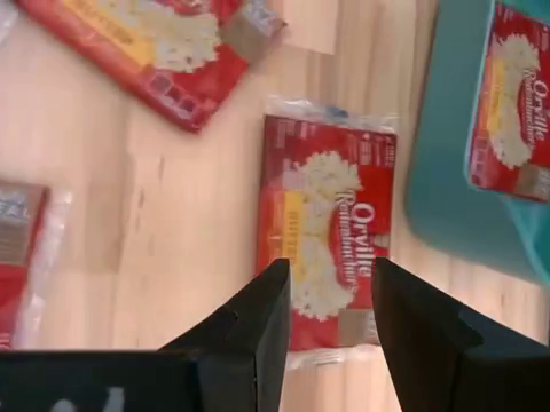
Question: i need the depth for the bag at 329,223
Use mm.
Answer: 255

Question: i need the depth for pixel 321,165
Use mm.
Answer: 254

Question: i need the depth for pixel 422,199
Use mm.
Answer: 268

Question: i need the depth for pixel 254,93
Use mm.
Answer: 256

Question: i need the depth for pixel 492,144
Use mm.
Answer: 298

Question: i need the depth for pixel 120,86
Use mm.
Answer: 231

